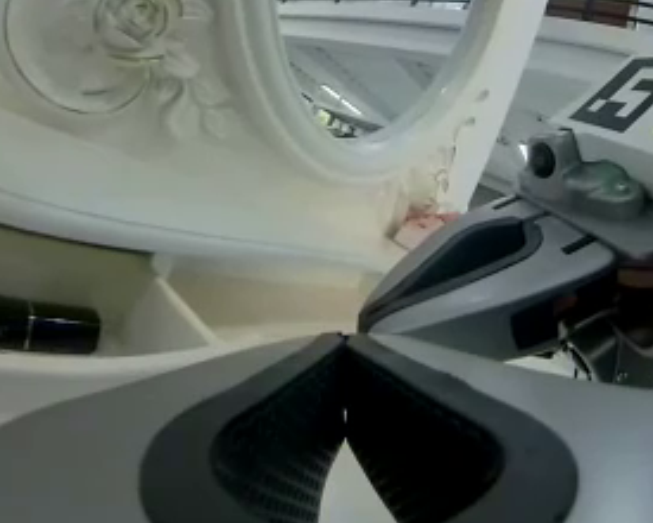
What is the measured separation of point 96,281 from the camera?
0.181m

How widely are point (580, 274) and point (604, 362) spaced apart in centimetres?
7.2

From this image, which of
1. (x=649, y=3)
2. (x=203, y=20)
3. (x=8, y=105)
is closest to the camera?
(x=8, y=105)

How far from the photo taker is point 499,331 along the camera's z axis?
134 mm

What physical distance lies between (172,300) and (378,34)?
421.1cm

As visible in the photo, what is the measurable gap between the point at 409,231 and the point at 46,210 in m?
0.497

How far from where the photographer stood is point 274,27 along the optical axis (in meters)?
0.254

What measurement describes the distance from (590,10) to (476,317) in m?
3.756

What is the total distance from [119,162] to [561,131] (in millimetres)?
292

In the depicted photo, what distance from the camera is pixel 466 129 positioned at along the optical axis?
0.594 meters

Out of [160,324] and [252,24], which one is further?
[252,24]

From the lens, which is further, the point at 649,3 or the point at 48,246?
the point at 649,3

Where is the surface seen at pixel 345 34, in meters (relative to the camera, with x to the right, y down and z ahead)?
(0.228, -2.790, 3.835)

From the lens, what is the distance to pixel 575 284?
0.387 ft

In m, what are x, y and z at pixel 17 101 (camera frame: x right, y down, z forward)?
(-0.202, -0.090, 0.175)

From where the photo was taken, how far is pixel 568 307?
0.443 ft

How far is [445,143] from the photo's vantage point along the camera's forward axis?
0.560 meters

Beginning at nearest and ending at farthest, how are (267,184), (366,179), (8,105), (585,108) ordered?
(585,108)
(8,105)
(267,184)
(366,179)

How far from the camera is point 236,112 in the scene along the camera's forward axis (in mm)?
293

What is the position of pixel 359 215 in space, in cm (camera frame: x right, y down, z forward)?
(4.7, -6.4, 50.1)

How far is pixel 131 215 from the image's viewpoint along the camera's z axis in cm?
15.6

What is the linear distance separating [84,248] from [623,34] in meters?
3.376

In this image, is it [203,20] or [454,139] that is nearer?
[203,20]
